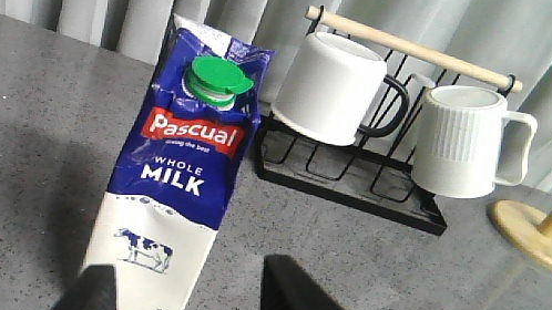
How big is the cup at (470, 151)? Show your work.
True span ≈ 11.7 cm
Edges: (460, 197), (486, 88)
Apparent span = √((486 − 460)² + (197 − 88)²) = 112 px
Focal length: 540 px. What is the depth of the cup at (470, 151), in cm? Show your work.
Depth = focal length × true span ÷ apparent span = 540 × 11.7 ÷ 112 = 56.4 cm
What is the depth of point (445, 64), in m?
0.591
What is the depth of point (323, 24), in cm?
59.0
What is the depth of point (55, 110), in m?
0.577
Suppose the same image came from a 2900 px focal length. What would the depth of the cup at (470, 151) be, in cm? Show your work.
Depth = focal length × true span ÷ apparent span = 2900 × 11.7 ÷ 112 = 302.9 cm
